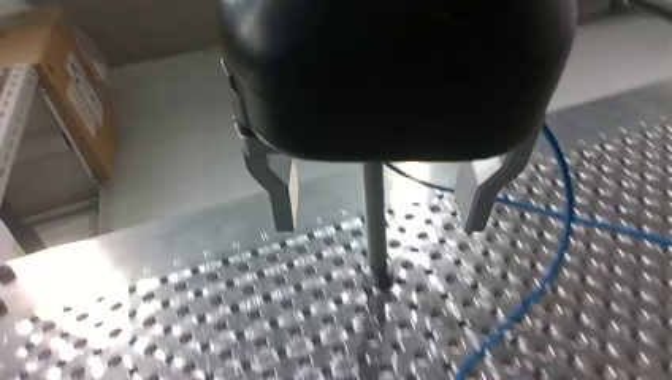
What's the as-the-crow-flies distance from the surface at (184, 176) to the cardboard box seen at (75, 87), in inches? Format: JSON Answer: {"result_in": 15.9}
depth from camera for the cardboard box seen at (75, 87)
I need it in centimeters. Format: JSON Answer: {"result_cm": 144.9}
